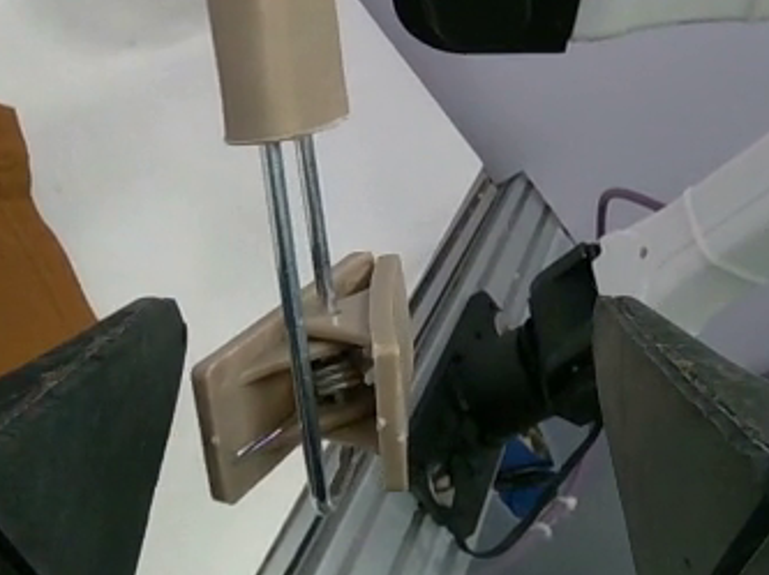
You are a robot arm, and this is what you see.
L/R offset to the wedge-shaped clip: left 2 mm
